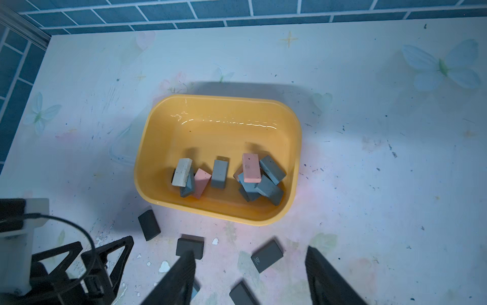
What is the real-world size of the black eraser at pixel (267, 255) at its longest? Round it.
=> Approximately 5 centimetres
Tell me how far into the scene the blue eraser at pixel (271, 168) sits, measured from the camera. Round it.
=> Approximately 27 centimetres
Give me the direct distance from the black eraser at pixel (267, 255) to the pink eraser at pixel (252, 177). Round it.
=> Approximately 12 centimetres
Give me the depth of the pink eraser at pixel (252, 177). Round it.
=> Approximately 25 centimetres
